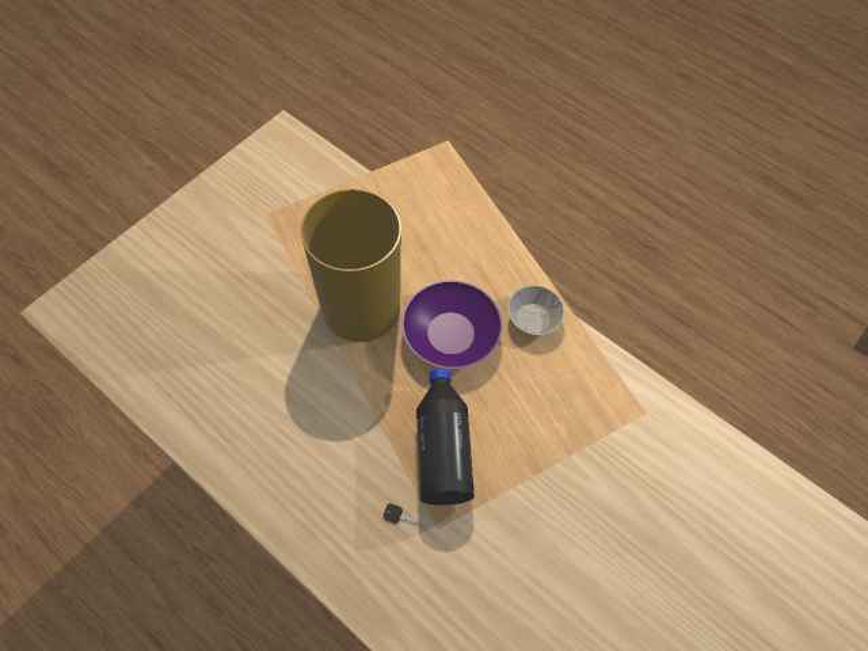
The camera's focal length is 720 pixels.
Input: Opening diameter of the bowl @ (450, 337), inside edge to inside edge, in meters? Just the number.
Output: 0.140
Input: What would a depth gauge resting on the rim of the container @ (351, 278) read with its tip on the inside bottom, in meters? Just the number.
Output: 0.196
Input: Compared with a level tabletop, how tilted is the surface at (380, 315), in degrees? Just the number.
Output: 89
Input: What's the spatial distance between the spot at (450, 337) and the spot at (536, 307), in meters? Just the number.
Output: 0.141
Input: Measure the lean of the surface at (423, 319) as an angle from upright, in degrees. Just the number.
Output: 58
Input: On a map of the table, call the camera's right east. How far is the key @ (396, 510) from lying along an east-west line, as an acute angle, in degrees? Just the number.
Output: 20
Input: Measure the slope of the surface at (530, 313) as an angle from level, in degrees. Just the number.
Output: 0
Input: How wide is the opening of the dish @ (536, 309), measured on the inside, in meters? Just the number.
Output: 0.080
